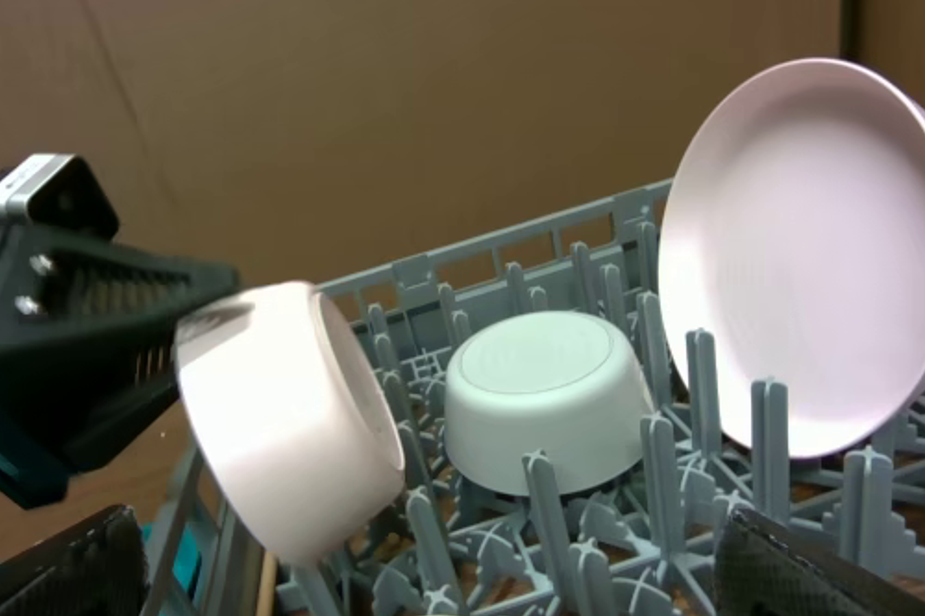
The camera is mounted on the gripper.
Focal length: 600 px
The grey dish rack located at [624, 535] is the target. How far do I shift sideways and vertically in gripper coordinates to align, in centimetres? right by 9.6; down by 14.8
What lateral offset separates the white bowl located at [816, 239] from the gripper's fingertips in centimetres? right by 18.7
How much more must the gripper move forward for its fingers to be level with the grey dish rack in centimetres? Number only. 15.3
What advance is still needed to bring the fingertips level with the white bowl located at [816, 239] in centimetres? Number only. 20.9
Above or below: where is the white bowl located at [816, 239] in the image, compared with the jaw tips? above
